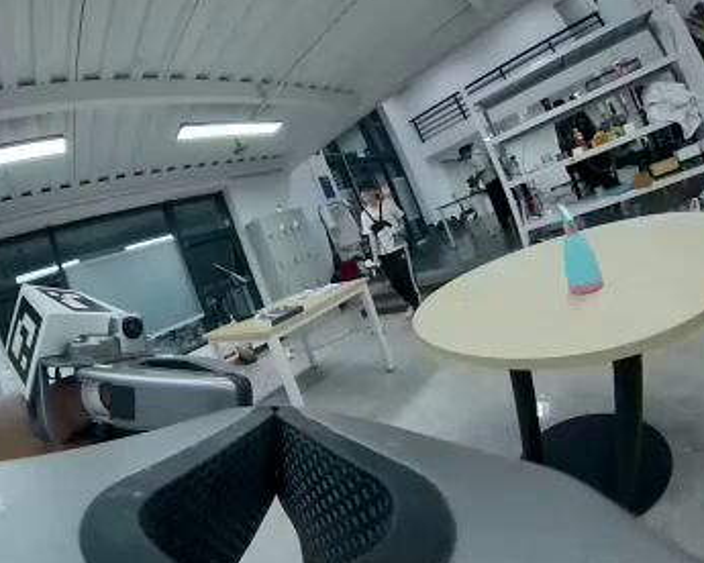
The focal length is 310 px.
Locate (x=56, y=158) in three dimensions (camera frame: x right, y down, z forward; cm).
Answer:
(-276.4, -116.1, 192.9)

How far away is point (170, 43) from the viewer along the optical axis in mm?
1541

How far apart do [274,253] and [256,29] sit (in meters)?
2.77

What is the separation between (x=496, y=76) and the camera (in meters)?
6.32

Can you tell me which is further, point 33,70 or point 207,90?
point 207,90

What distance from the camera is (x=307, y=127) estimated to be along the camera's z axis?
4121 millimetres

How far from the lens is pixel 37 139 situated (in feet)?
4.19

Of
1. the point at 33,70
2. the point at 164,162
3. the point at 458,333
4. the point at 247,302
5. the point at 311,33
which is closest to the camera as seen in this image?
the point at 458,333

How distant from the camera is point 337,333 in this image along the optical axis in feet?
12.43

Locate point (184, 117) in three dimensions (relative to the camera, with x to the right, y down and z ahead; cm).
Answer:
(-162.4, -166.3, 251.9)

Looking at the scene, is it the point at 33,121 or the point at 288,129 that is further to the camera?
the point at 288,129

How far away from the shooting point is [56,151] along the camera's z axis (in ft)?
4.84

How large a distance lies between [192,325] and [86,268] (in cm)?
161.6

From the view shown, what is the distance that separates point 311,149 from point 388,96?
1.45 metres

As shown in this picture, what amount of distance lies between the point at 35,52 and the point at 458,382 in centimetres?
343.2

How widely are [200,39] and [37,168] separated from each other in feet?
6.85

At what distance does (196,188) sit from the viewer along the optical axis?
3.88m

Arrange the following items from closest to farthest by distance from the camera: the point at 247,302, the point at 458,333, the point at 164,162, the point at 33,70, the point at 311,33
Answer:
the point at 458,333 < the point at 33,70 < the point at 311,33 < the point at 164,162 < the point at 247,302

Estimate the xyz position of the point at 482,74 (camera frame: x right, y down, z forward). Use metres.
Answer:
(3.339, -4.768, 6.446)

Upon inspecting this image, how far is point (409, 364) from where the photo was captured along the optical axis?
8.326 ft

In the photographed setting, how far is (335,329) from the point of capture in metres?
4.00

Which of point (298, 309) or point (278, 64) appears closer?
point (298, 309)

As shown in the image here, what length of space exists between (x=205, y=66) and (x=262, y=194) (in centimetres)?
261.0
